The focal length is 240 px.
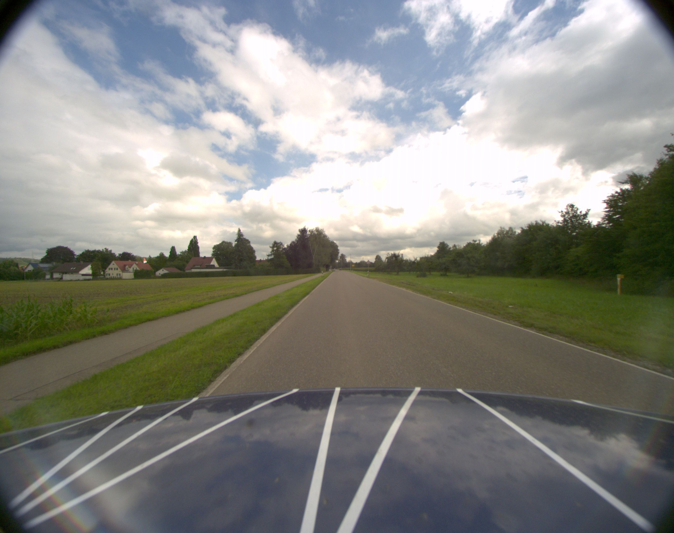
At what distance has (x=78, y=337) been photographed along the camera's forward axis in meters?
7.25

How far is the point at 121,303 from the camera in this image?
18521 millimetres

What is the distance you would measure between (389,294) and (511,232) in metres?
58.3

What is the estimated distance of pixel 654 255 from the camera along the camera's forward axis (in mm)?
15130

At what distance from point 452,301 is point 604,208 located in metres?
26.3

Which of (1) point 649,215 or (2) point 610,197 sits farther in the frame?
(2) point 610,197

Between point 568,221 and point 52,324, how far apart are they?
5454 cm

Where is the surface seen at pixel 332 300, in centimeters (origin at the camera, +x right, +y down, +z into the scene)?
(-29, 153, 1164)

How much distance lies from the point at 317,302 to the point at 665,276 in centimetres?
2344

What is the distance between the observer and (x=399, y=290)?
16942mm

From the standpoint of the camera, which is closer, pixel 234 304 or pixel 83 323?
pixel 83 323

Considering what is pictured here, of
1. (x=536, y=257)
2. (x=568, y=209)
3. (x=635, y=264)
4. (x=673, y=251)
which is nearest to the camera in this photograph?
(x=673, y=251)

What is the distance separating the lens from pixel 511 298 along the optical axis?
11.2 meters

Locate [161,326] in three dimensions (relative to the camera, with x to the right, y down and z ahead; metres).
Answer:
(-6.73, 2.17, 9.01)

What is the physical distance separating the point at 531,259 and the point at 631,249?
30086 mm

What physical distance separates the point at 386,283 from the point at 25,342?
23.8 meters

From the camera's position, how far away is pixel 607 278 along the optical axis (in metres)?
23.0

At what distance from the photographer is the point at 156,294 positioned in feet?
81.2

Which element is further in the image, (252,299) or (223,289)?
(223,289)

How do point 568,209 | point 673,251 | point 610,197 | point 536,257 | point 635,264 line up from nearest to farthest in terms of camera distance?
1. point 673,251
2. point 635,264
3. point 610,197
4. point 568,209
5. point 536,257

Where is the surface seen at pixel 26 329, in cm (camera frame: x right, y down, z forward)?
(-1073, 209, 815)

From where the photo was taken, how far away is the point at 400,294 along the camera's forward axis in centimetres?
1473

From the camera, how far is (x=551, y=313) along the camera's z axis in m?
8.04
